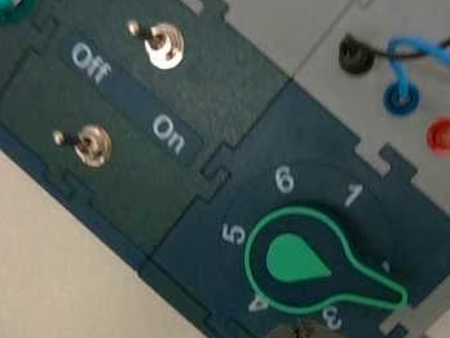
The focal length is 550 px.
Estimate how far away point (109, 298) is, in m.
0.353
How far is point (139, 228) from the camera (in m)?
0.244
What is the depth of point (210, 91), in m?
0.225
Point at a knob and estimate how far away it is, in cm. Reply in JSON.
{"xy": [295, 262], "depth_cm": 21.0}
